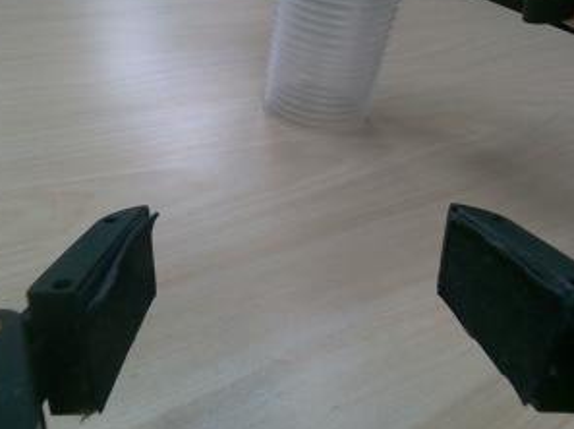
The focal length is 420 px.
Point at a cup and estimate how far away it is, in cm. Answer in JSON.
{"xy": [335, 12], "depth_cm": 21.5}
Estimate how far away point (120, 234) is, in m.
0.082
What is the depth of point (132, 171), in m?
0.213
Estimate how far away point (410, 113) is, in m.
0.294
